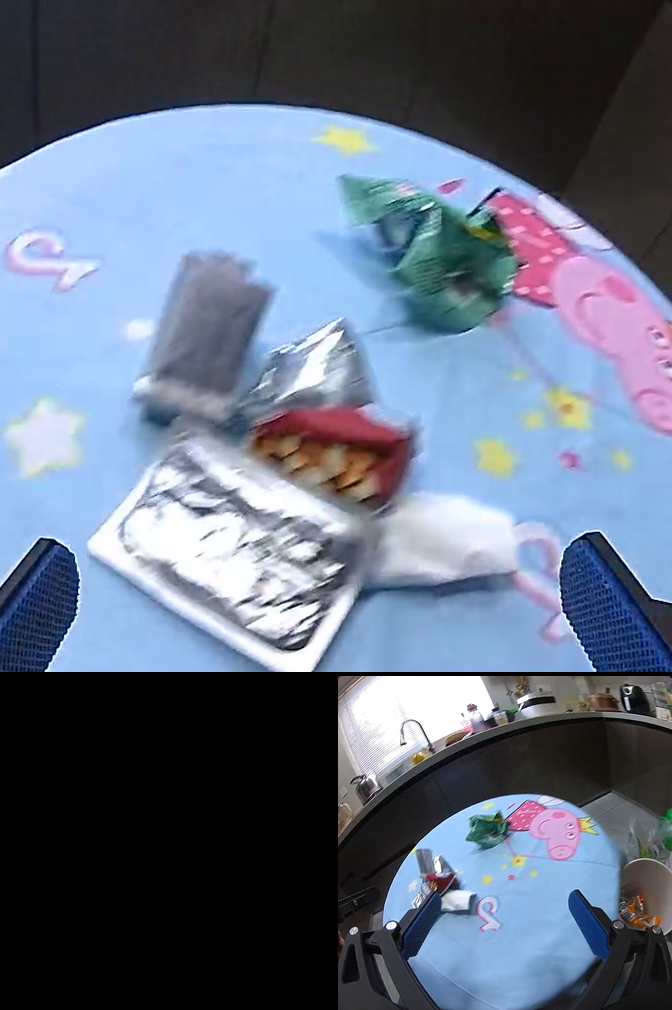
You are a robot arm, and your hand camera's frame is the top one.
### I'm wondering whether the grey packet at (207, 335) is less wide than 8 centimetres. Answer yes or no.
yes

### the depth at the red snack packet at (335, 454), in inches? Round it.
9 inches

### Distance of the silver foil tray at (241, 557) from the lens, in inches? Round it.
9 inches

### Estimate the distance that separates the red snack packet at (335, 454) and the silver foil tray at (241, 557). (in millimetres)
53 millimetres

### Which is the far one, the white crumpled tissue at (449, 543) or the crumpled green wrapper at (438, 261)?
the crumpled green wrapper

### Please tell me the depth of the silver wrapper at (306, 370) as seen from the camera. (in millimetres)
244 millimetres

